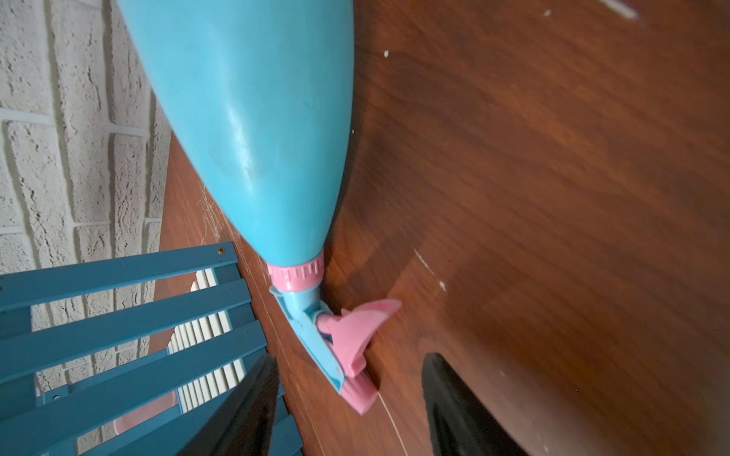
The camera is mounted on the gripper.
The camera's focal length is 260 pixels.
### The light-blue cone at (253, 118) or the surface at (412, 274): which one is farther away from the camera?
The surface at (412, 274)

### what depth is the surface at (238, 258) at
24.6 centimeters

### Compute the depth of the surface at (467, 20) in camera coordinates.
9.4 centimeters

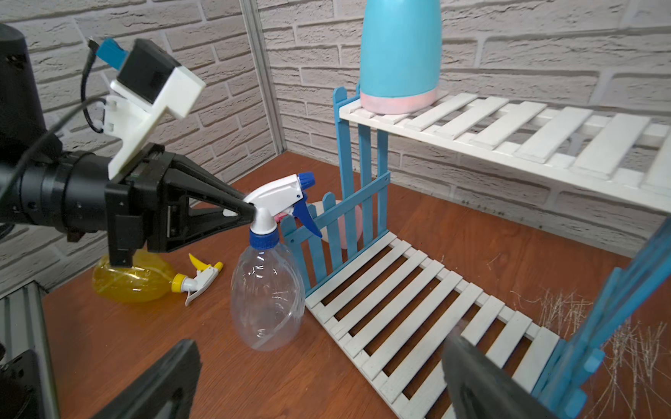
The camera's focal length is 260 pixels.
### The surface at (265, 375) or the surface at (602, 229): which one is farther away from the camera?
The surface at (602, 229)

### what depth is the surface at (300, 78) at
76.1 centimeters

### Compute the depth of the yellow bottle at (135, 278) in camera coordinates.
44.0 centimeters

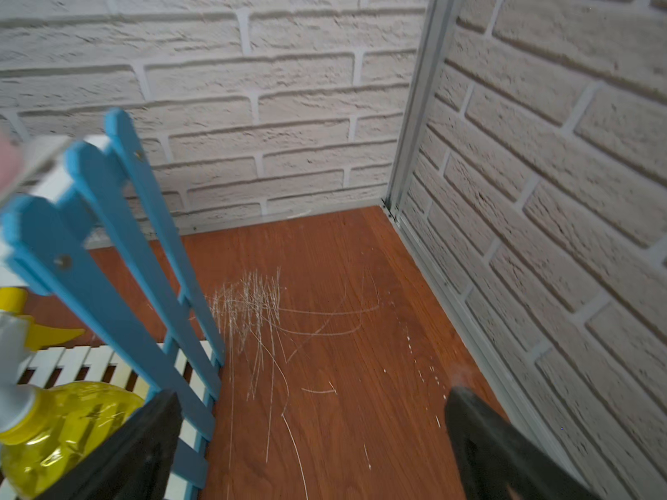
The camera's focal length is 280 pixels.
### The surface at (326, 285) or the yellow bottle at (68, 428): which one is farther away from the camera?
The surface at (326, 285)

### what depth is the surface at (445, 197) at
47.3 centimeters

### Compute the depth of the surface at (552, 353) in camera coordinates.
33.4 centimeters

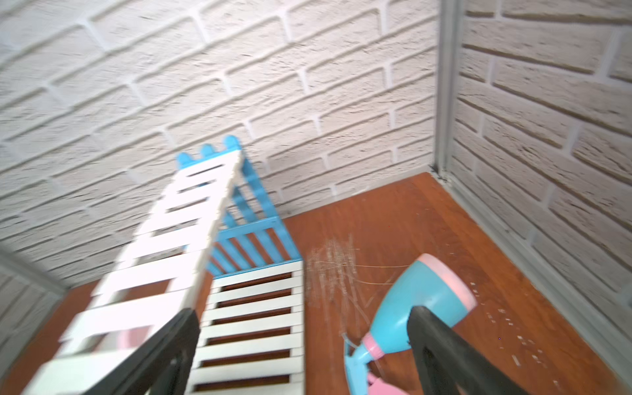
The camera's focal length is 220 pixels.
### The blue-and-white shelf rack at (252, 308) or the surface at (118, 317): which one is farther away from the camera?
The blue-and-white shelf rack at (252, 308)

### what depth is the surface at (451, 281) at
28.6 centimeters

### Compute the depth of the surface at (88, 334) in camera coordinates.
17.3 centimeters

